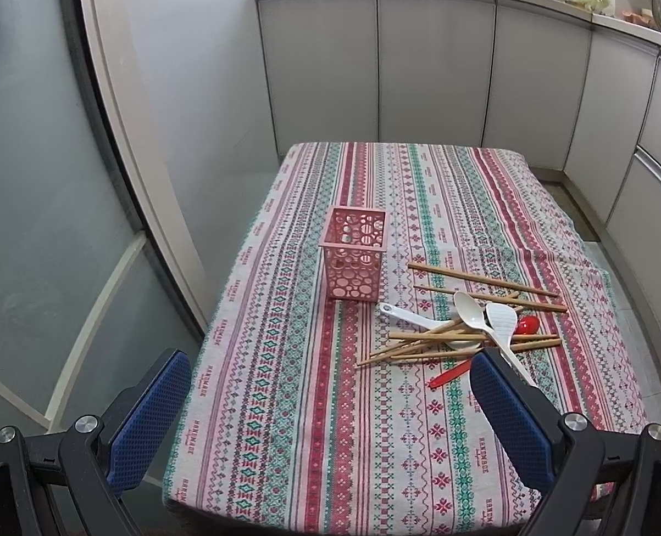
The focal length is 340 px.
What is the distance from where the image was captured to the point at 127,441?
0.067 meters

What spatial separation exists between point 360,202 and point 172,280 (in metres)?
0.361

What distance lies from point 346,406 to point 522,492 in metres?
0.224

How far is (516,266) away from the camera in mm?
476

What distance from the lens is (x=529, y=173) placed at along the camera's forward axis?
67.7 centimetres

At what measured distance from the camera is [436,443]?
0.311m

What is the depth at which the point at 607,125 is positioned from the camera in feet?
2.591

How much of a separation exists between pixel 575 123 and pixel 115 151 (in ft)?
4.813

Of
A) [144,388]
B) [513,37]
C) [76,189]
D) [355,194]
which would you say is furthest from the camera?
[513,37]

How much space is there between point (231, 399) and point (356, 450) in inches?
5.89

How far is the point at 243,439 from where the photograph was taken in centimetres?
32.2

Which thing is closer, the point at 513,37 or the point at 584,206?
the point at 513,37

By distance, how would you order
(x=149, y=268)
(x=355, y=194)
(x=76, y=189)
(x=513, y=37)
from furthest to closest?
(x=513, y=37)
(x=355, y=194)
(x=149, y=268)
(x=76, y=189)

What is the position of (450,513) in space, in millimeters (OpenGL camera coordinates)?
(116, -242, -250)

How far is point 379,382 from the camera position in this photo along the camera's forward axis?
0.368 metres

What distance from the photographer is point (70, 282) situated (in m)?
0.264

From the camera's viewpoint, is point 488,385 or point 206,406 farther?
point 206,406

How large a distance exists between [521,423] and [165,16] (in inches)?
29.94

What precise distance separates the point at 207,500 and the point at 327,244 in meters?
0.316

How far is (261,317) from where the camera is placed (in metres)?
0.439

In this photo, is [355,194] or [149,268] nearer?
[149,268]

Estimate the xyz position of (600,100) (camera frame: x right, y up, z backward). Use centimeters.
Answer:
(95.8, 58.1, -79.2)

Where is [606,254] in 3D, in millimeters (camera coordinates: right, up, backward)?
(980, 38, -904)
